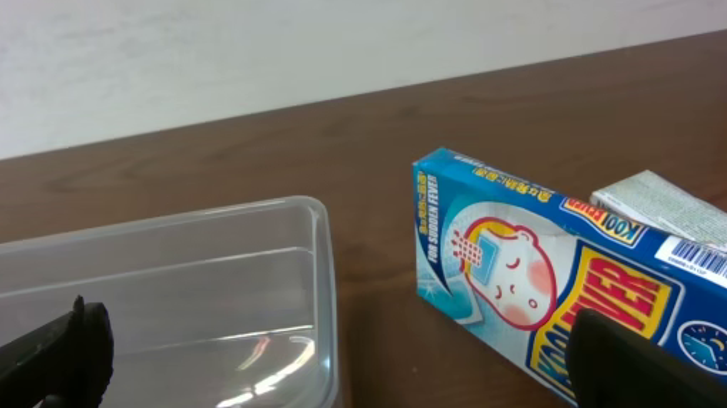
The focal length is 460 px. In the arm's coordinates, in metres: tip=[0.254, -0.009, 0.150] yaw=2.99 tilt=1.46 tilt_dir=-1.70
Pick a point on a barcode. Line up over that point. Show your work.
Barcode: pixel (710, 260)
Spot straight below the gripper: below the image
Gap right in the image ≈ 0.126 m
Gap up in the image ≈ 0.065 m
Image right, in the arm's axes = (cos(yaw), sin(yaw)) = (cos(2.99), sin(2.99)) = (-0.989, 0.151)
Image up, in the arm's axes = (-sin(yaw), cos(yaw)) = (-0.151, -0.989)
Move = gap right × image right + gap up × image up = 0.126 × (-0.989, 0.151) + 0.065 × (-0.151, -0.989) = (-0.134, -0.045) m
Target = tip + move = (0.254, -0.009) + (-0.134, -0.045) = (0.120, -0.054) m
Distance to move = √((-0.134)² + (-0.045)²) = 0.141 m
Lined up before moving (within 0.02 m)? 0.141 ≥ 0.02, so no
